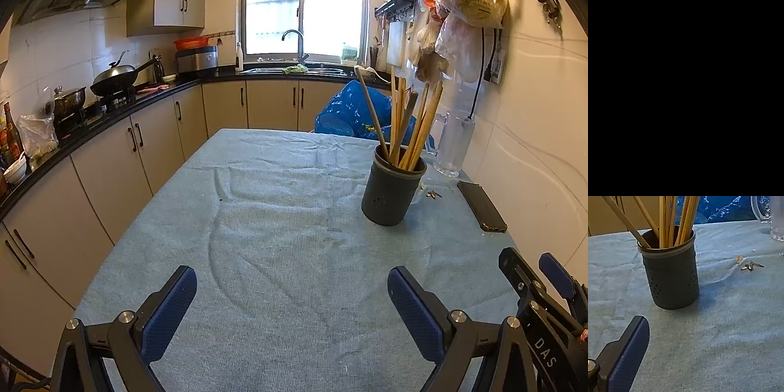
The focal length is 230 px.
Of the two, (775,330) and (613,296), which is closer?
(775,330)

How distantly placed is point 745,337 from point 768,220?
0.334m

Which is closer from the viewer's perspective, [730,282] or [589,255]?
[730,282]

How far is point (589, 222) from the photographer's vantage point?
166.1 cm

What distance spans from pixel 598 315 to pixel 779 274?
0.310 m

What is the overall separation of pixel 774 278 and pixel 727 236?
202mm

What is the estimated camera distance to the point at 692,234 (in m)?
0.319

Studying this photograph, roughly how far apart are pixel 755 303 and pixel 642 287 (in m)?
0.197

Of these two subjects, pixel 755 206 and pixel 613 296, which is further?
pixel 755 206

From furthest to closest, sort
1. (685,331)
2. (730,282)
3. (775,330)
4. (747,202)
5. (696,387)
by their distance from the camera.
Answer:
(747,202)
(730,282)
(685,331)
(775,330)
(696,387)

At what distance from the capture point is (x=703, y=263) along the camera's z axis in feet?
1.443

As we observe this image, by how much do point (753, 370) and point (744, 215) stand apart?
52.2cm

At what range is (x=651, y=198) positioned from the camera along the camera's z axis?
4.882 ft

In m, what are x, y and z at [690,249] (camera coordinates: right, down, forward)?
(0.006, -0.059, 0.303)

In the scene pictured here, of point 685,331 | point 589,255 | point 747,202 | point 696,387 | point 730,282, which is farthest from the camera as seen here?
point 747,202

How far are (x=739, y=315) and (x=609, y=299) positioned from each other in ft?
0.718

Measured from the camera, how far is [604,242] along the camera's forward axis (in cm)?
60.6

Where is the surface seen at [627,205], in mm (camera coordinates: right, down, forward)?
(-439, -623, 1540)

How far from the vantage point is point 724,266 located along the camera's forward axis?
0.419m

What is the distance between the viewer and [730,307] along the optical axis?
12.88 inches

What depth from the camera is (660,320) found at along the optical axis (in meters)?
0.329

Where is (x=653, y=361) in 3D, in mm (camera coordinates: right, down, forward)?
(-41, 82, 269)

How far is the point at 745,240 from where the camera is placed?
493 mm
